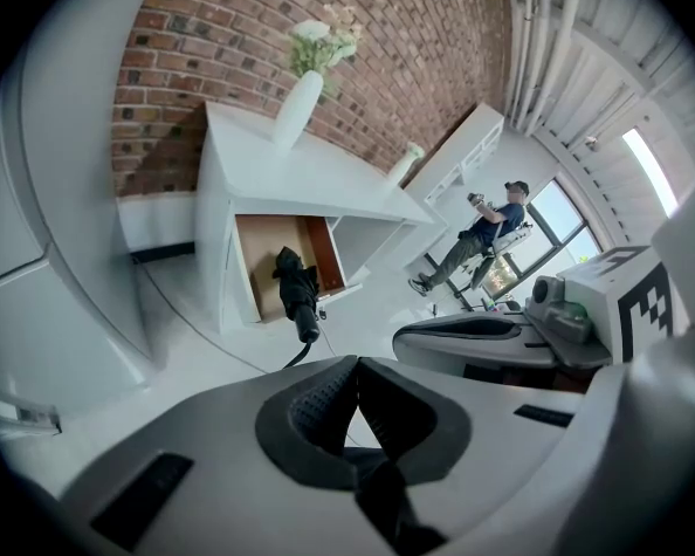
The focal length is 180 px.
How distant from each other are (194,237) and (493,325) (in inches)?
41.98

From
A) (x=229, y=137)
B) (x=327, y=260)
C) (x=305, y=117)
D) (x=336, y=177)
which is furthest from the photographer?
(x=327, y=260)

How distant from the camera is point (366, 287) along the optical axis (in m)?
1.469

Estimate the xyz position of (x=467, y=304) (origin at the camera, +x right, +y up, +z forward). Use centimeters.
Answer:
(208.5, -48.6, 270.9)

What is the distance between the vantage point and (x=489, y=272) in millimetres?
1492

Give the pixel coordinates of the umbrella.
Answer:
(295, 293)

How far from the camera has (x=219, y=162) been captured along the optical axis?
0.729 ft

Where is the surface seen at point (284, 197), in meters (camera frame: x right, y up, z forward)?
(-0.104, 0.132, 0.268)

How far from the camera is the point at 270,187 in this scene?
25.7 cm

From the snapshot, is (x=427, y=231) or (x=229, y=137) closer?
(x=229, y=137)

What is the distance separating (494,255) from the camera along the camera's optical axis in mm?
1451

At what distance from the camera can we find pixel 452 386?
63mm

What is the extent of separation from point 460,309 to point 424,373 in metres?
3.090

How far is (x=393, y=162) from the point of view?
4.270 ft

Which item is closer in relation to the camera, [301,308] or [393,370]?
[393,370]

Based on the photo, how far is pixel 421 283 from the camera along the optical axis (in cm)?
203.4

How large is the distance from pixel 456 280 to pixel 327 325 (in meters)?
2.701

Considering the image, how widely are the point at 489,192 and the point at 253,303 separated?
312.8 cm
